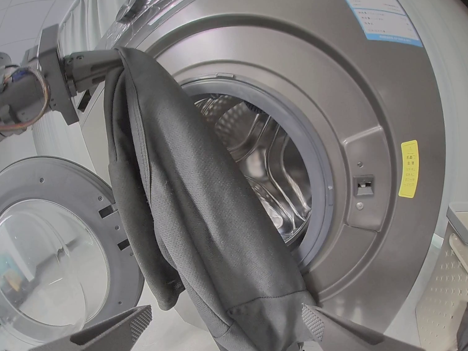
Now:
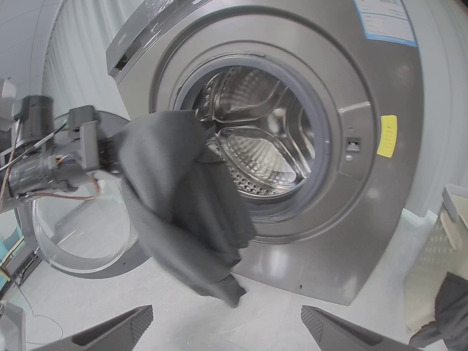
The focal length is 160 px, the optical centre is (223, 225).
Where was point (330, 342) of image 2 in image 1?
on the gripper
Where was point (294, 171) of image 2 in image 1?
[280, 215]
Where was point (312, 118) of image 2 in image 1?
[306, 155]
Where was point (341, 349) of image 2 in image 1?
on the gripper
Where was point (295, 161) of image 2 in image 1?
[281, 204]
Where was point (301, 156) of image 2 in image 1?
[287, 199]
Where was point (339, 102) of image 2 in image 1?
[341, 129]
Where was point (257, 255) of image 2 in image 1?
hidden
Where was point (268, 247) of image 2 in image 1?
hidden
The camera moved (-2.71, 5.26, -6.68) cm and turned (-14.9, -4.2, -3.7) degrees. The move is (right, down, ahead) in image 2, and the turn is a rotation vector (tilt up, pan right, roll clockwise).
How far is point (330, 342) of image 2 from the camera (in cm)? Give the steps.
In image 1: it moves with the camera, so can't triangulate
Depth ≈ 6.5 cm
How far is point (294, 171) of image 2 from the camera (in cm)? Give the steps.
In image 1: (280, 215)
Lens distortion: too large to triangulate
Depth ≈ 53.2 cm
